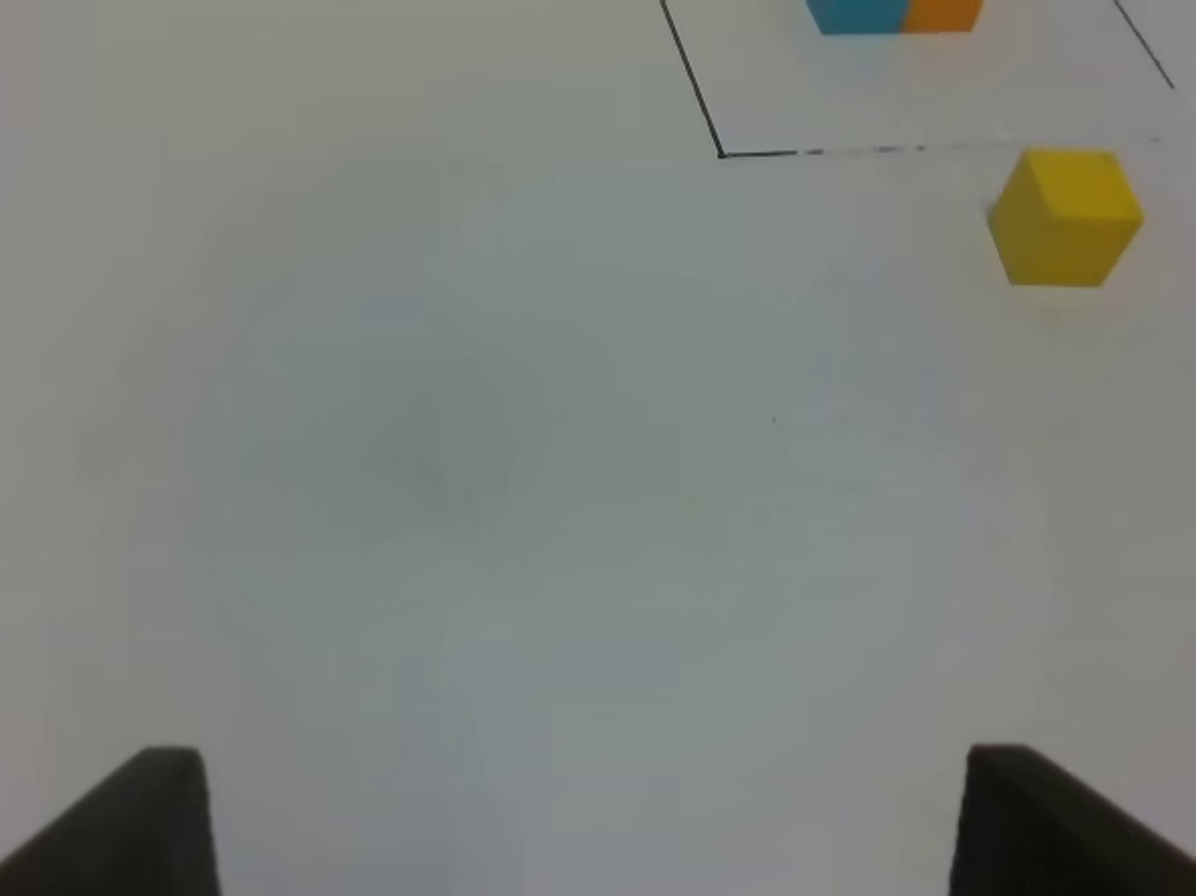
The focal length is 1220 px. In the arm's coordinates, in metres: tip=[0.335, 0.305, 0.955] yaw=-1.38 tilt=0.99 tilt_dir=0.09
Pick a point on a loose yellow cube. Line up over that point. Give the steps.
Loose yellow cube: at (1064, 215)
Where the gripper would land: below the picture
Offset right in the picture ≈ 0.223 m
Offset up in the picture ≈ 0.307 m
Picture right, in the arm's axes = (cos(yaw), sin(yaw)) = (cos(-1.38), sin(-1.38)) = (0.190, -0.982)
Picture up, in the arm's axes = (-sin(yaw), cos(yaw)) = (0.982, 0.190)
Move = offset right * picture right + offset up * picture up = 0.223 * (0.190, -0.982) + 0.307 * (0.982, 0.190) = (0.344, -0.161) m
New position = tip + move = (0.335, 0.305) + (0.344, -0.161) = (0.679, 0.144) m
Distance to move = sqrt(0.344^2 + (-0.161)^2) = 0.380 m
Lined up to begin with (within 0.02 m)? 0.380 >= 0.02, so no
